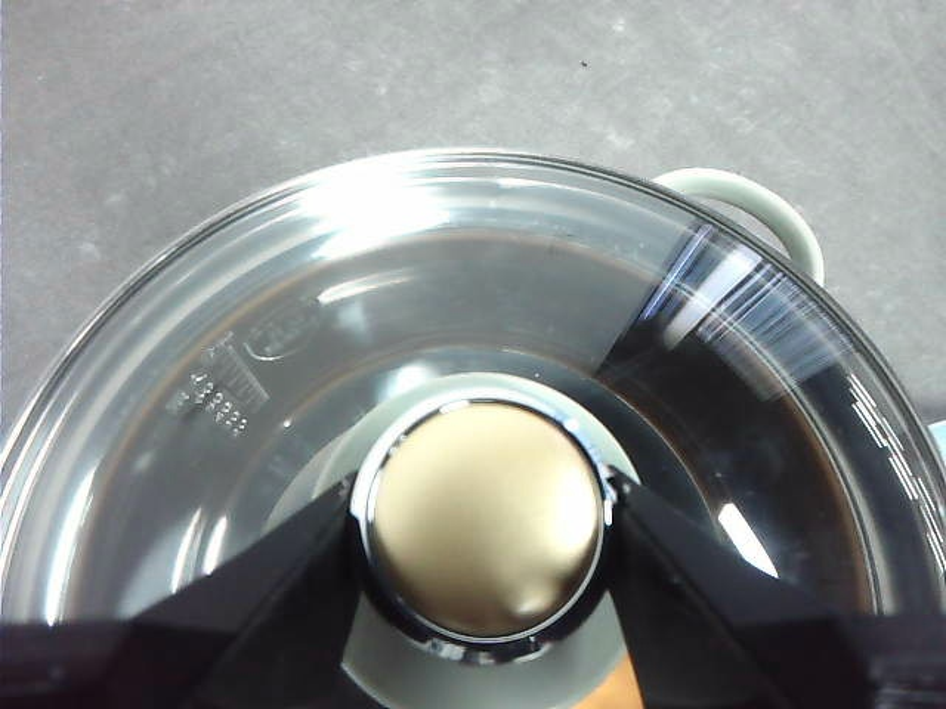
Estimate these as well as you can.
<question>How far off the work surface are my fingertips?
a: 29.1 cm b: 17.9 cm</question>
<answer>b</answer>
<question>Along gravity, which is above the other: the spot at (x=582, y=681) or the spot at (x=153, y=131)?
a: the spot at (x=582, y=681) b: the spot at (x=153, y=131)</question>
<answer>a</answer>
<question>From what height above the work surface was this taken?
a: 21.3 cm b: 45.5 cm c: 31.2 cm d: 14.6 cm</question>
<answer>c</answer>
